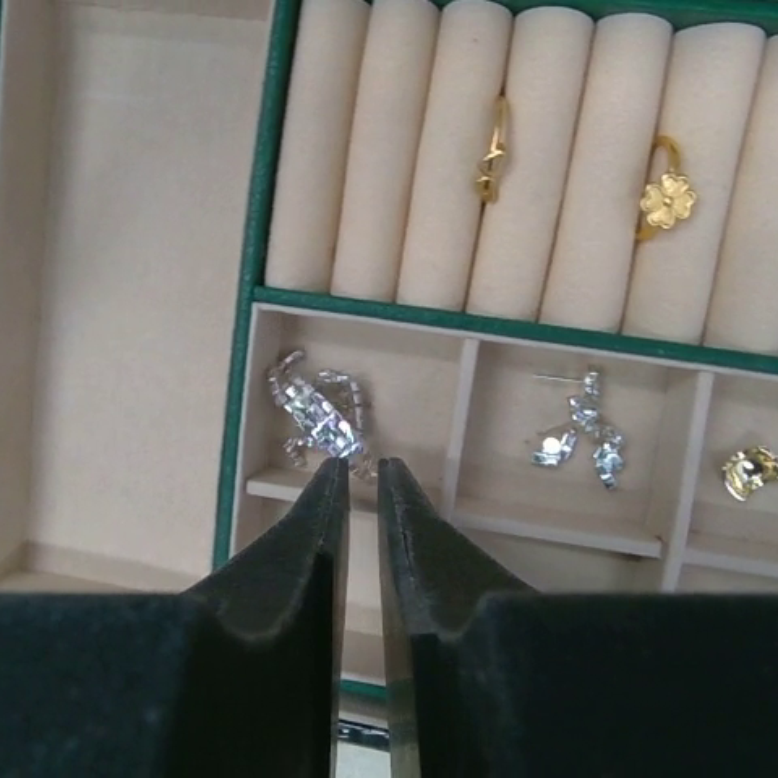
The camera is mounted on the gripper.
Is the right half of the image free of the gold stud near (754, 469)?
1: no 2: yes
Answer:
1: no
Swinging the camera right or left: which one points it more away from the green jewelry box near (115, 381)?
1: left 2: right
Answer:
2: right
